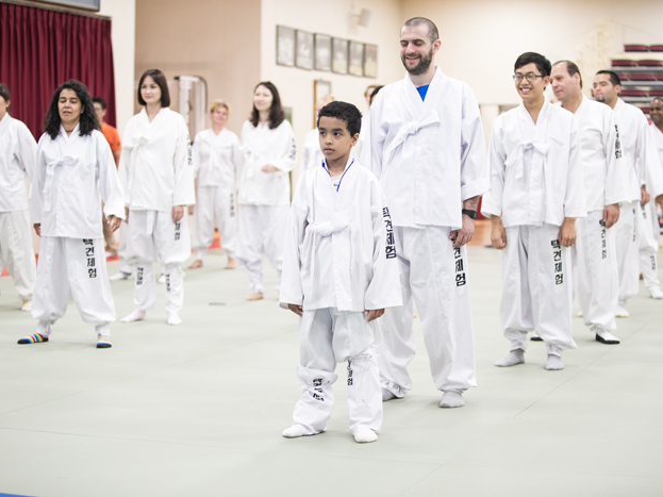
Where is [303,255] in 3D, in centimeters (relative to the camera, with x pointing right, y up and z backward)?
(-11, -3, -330)

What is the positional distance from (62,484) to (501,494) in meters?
1.44

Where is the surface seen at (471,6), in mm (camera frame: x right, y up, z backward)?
(2971, 5108, -17418)

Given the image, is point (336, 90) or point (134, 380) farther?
point (336, 90)

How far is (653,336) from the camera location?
5.63 metres

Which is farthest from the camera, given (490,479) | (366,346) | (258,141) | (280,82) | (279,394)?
(280,82)

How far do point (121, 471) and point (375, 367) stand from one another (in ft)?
3.42

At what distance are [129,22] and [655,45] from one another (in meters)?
11.0

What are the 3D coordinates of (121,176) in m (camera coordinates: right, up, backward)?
(-1.61, 0.55, -6.35)

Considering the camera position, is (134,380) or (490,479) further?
(134,380)

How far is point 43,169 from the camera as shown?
17.5 feet

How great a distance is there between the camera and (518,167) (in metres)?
4.62

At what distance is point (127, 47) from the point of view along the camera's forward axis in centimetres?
1094

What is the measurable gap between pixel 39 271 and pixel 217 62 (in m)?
8.77

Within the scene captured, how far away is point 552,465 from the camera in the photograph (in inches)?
114

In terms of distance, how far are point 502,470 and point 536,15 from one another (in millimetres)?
15772

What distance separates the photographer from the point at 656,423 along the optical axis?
3.47 meters

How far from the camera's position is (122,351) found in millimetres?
5137

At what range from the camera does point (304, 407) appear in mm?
3314

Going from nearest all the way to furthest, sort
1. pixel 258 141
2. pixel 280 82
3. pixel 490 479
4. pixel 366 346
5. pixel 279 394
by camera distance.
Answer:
pixel 490 479, pixel 366 346, pixel 279 394, pixel 258 141, pixel 280 82

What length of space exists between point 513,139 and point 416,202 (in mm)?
1186

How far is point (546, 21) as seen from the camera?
17.1m

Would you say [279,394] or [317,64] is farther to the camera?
[317,64]
